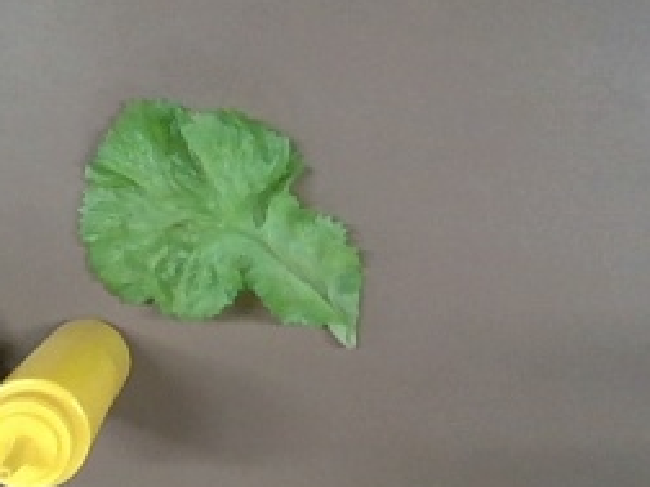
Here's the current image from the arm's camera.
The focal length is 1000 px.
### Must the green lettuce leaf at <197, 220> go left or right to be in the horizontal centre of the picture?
right

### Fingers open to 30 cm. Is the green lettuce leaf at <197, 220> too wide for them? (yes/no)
no

